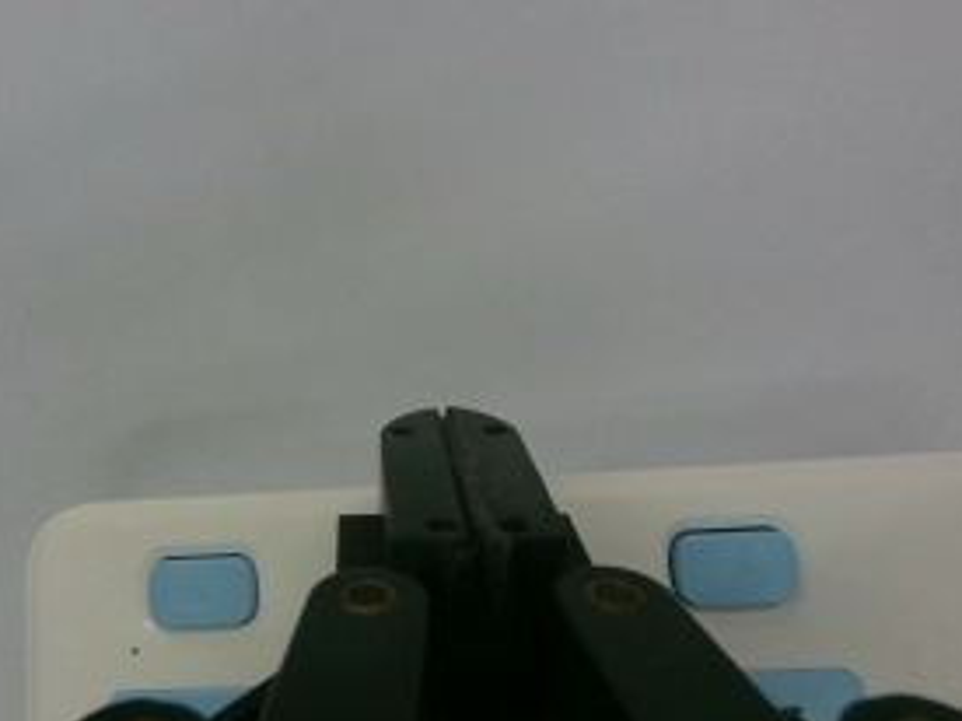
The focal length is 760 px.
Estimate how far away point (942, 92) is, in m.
0.161
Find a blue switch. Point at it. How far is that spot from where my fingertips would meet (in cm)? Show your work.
Where the fingertips would meet: pixel (446, 470), depth ~ 11.4 cm
Blue switch: pixel (204, 586), depth ~ 12.5 cm
Forward = object depth - fingertip depth = 12.5 - 11.4 = 1.1 cm
Right of the fingertips ~ -3.9 cm
Down from the fingertips ~ 2.0 cm
Distance = sqrt(forward**2 + right**2 + down**2) = sqrt(1.1**2 + (-3.9)**2 + 2.0**2) = 4.5 cm
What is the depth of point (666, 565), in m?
0.118
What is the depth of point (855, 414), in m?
0.152
